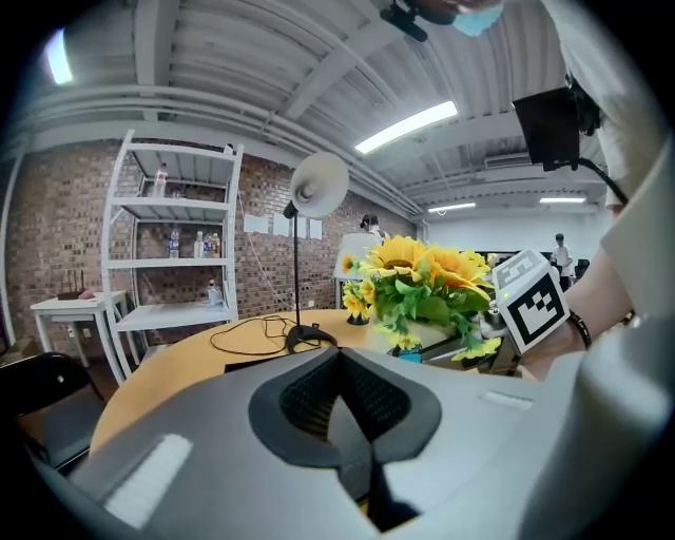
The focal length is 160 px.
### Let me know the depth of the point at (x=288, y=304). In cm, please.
206.1cm.

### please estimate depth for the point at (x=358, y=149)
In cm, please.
166.9cm.

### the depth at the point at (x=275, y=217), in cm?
190.0cm.

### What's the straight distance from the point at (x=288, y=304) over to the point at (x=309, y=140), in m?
2.211m.

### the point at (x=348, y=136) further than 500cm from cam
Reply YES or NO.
NO.

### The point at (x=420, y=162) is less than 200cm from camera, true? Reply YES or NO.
NO.

